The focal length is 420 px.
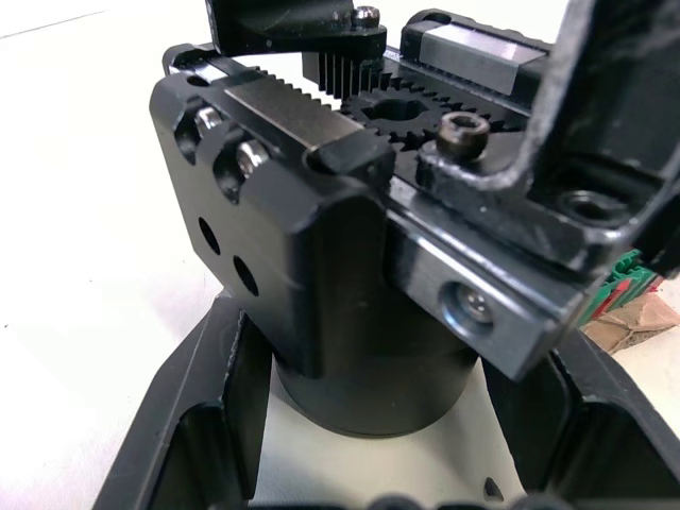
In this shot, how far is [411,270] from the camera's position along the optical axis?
55 mm

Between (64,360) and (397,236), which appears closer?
(397,236)

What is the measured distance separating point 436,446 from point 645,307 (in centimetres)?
6.6

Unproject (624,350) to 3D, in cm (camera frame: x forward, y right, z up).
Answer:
(10.8, 7.4, -2.5)

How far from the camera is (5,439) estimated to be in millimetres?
86

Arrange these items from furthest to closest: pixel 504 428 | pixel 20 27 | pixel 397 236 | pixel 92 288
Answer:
pixel 20 27 → pixel 92 288 → pixel 504 428 → pixel 397 236

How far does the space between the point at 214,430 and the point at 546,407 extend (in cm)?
5.1

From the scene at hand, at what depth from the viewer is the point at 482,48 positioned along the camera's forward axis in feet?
0.220

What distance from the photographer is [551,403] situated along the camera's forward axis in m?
0.064

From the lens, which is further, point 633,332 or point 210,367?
point 633,332

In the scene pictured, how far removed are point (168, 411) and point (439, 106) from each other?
0.061m

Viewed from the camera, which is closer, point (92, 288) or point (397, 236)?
point (397, 236)

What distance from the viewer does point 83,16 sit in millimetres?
247

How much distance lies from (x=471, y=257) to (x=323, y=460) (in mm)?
60

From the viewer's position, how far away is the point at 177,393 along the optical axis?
60mm

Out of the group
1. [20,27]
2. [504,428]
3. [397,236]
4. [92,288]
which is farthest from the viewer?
[20,27]

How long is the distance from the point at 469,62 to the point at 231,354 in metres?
0.061

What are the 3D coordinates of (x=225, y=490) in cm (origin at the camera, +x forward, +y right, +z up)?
(6.7, -1.9, -3.8)

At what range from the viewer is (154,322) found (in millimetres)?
108

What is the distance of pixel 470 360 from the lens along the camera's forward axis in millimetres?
83

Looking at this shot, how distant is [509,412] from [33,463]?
0.095 metres

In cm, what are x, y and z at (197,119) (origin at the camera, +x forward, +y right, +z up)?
(6.2, -2.2, 2.1)

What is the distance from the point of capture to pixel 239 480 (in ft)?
0.219
